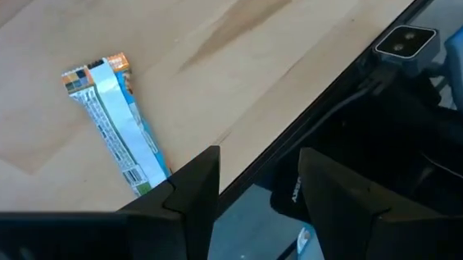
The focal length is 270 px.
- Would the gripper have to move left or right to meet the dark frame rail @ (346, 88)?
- Right.
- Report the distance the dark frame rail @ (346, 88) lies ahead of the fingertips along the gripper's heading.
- 0.196 meters.
